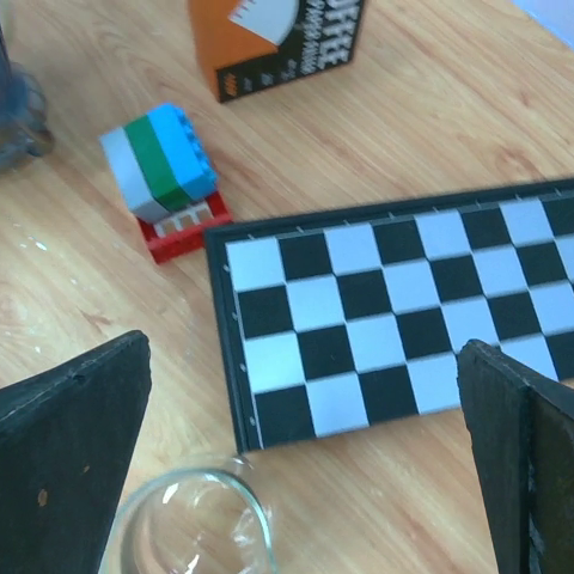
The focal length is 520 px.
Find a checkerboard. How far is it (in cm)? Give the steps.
Location: (359, 289)
Opposite edges: (410, 200), (450, 408)
Size in pixels = √((450 - 410)² + (408 - 200)²) = 212 px
True size ≈ 15.6 cm
Depth = focal length · true size / size in pixels = 520 · 15.6 / 212 = 38.3 cm
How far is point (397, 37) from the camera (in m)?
0.49
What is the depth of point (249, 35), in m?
0.39
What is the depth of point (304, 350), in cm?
34.9
